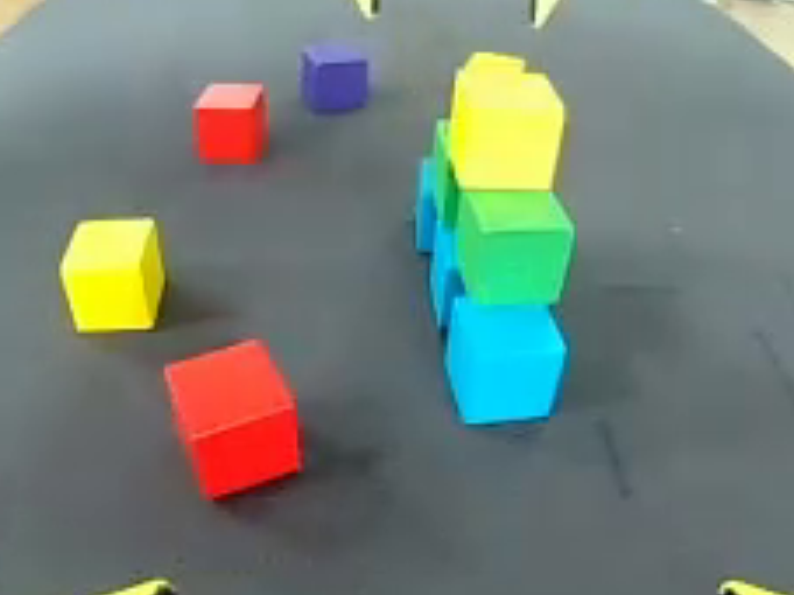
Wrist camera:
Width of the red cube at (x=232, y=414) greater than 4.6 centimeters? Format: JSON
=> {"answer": false}
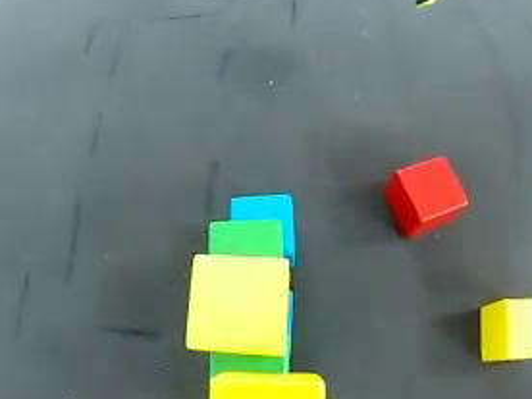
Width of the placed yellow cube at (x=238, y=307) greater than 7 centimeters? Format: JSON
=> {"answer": false}
